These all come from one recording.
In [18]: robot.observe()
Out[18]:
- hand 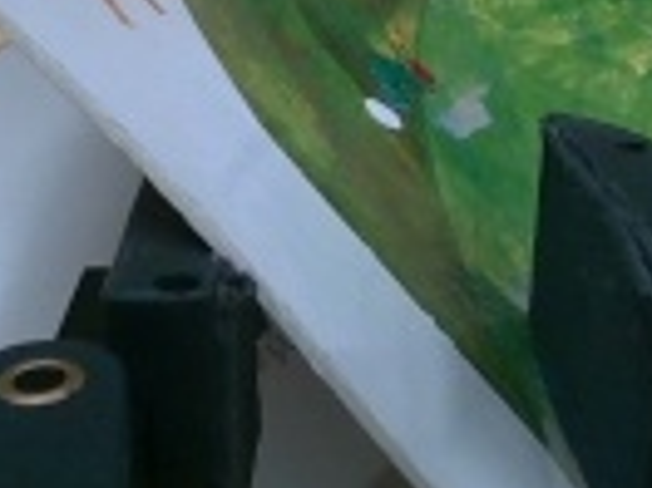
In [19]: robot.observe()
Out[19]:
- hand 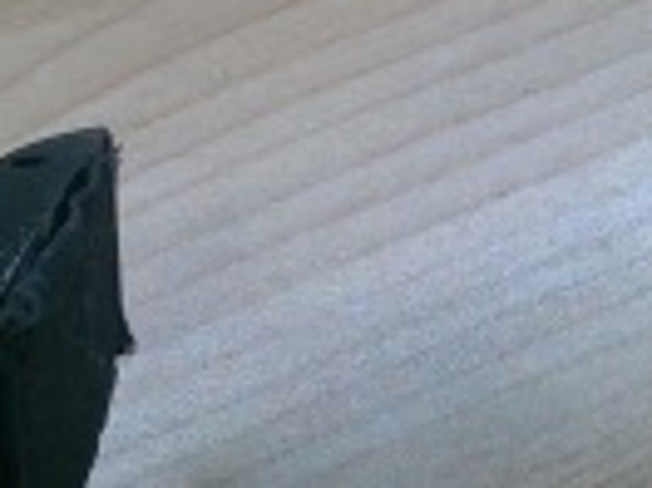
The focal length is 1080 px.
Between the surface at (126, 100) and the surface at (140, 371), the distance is 4.1 cm.
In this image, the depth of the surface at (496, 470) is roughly 12.4 cm.
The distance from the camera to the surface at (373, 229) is 14.0 cm.
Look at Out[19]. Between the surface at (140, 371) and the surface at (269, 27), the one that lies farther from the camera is the surface at (269, 27).
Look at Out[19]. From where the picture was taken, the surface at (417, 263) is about 13.7 cm away.
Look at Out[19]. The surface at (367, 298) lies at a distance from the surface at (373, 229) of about 1.0 cm.
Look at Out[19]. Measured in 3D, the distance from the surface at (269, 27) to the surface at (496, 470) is 7.2 cm.
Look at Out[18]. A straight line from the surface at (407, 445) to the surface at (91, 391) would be 2.9 cm long.
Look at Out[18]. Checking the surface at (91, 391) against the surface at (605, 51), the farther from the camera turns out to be the surface at (605, 51).
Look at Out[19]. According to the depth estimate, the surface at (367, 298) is 13.5 cm from the camera.
